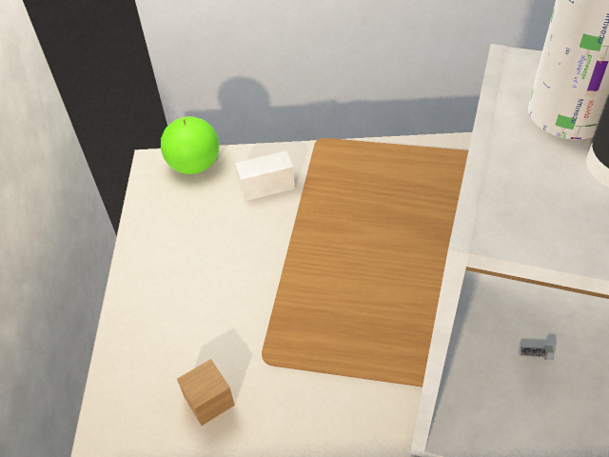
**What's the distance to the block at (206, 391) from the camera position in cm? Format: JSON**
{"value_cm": 69.5}

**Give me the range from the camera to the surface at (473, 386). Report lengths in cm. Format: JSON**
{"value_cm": 71.3}

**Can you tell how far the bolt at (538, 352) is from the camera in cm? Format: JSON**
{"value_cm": 72.4}

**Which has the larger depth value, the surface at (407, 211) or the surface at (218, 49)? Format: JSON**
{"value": "surface at (218, 49)"}

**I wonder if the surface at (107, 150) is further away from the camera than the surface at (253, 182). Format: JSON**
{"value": true}

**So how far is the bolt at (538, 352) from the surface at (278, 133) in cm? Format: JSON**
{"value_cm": 75.5}

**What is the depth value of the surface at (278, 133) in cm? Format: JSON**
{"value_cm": 133.1}

